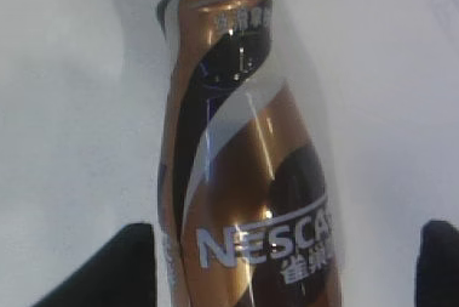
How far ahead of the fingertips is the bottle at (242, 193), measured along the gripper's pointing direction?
Looks like 0.054 metres.
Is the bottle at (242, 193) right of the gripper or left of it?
Left, that's it.
